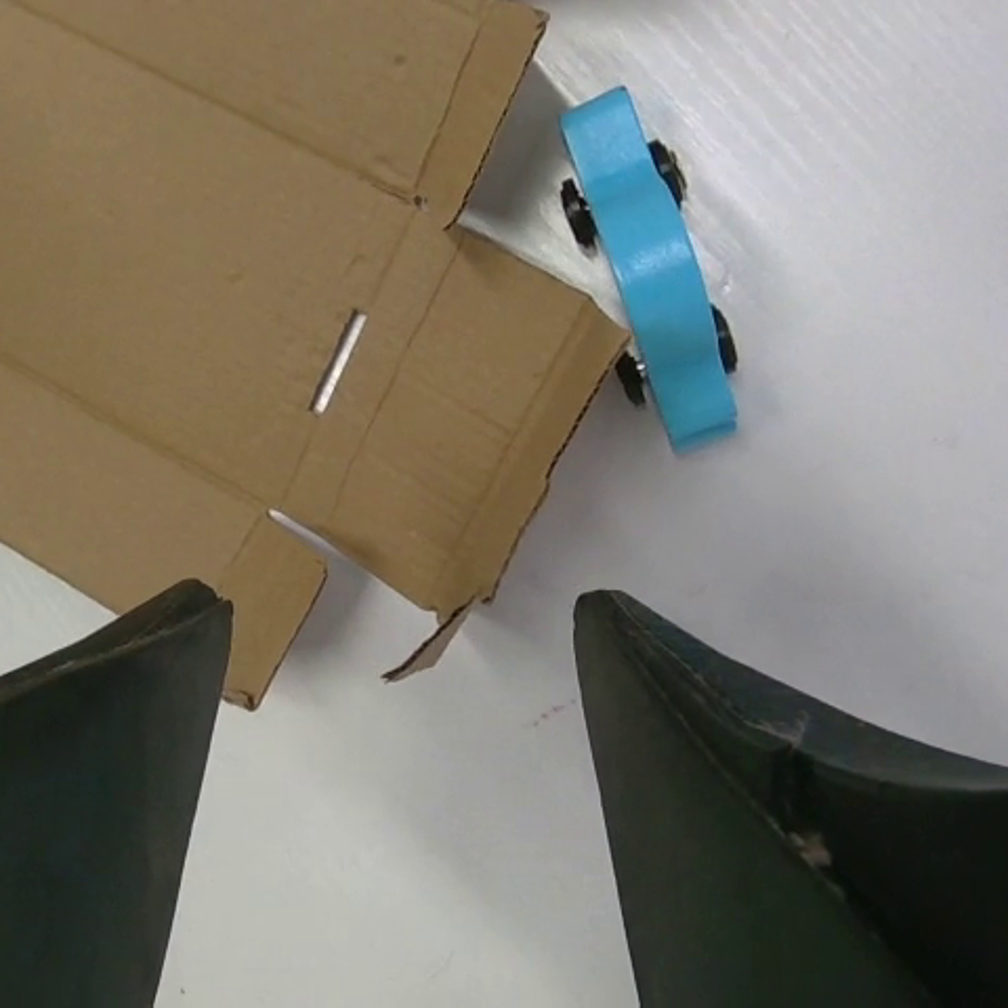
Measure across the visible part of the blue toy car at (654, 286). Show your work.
Actual size ≈ 7.7 cm
Edges: (593, 100), (706, 441)
Size in the image = √((706 − 593)² + (441 − 100)²) = 359 px
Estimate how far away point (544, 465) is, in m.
0.20
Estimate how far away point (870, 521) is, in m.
0.19
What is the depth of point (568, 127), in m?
0.17
